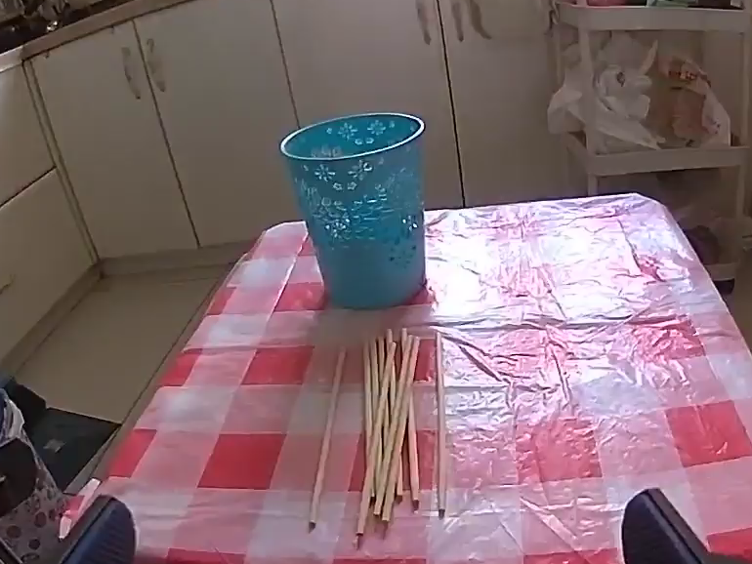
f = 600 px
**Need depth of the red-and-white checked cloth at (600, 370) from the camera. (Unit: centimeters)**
44.0 centimeters.

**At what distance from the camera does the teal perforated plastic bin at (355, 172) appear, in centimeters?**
48.0 centimeters.

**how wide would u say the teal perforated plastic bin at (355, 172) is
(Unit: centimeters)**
10.8 centimeters.

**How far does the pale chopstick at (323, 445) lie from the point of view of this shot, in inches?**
16.6 inches.

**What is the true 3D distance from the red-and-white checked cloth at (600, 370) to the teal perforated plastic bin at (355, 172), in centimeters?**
25.1 centimeters.

